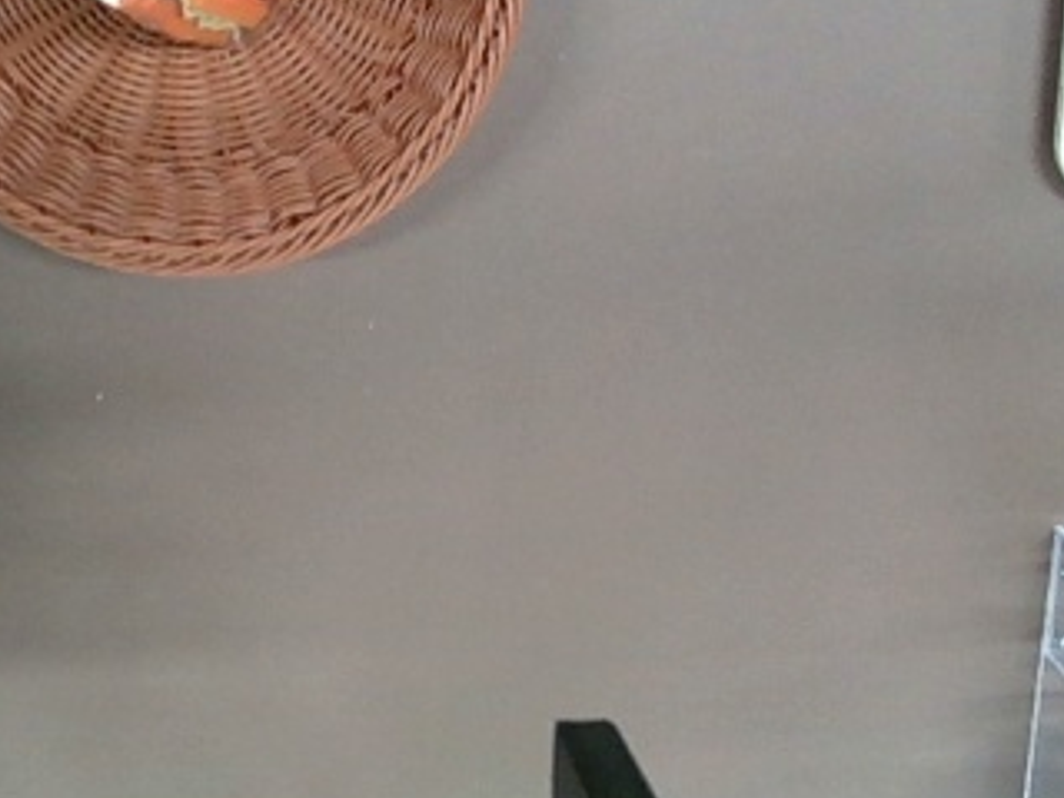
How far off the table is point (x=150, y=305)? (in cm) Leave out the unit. 0.0
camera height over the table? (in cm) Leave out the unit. 60.1
